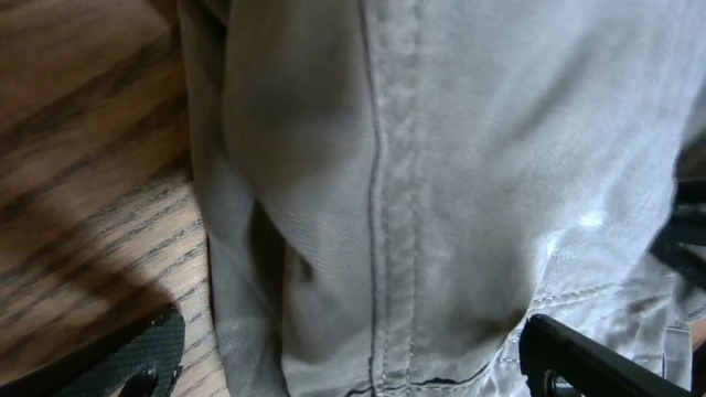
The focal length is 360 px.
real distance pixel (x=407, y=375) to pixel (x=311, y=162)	6.7 centimetres
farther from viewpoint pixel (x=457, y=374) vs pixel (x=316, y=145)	pixel (x=457, y=374)
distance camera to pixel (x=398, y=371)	9.6 centimetres
